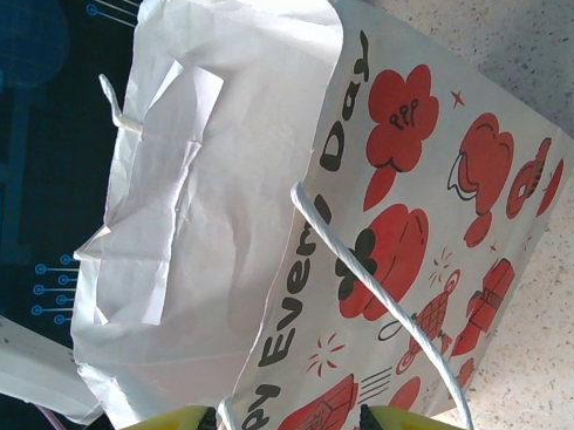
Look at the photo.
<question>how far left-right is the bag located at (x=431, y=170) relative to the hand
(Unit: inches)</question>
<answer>Right: 2.4 in.</answer>
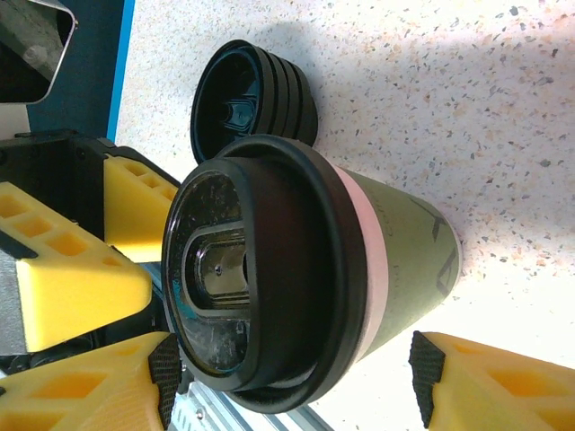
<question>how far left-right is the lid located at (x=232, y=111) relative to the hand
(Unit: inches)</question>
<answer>Left: 1.7 in.</answer>
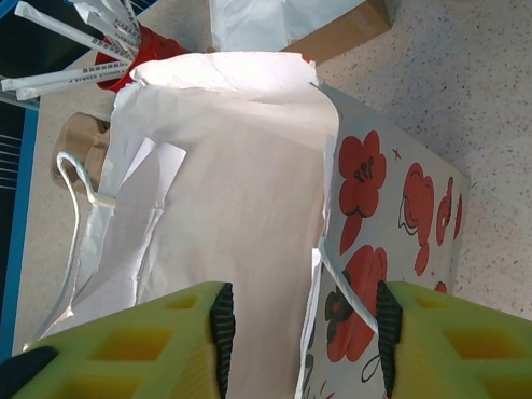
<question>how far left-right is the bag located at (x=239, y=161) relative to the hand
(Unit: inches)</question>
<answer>Left: 1.4 in.</answer>
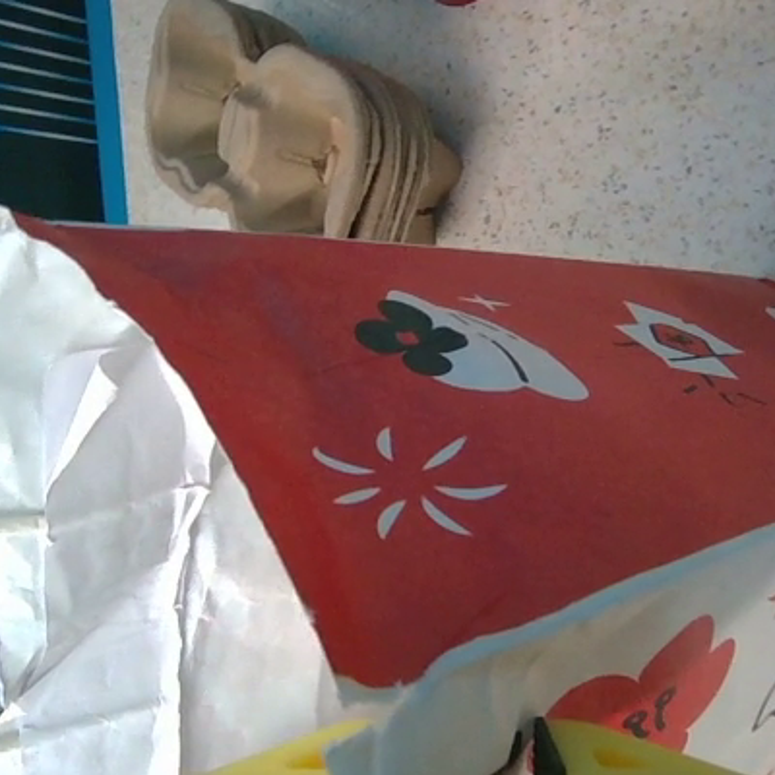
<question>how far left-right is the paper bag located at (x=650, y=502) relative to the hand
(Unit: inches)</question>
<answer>Right: 1.0 in.</answer>
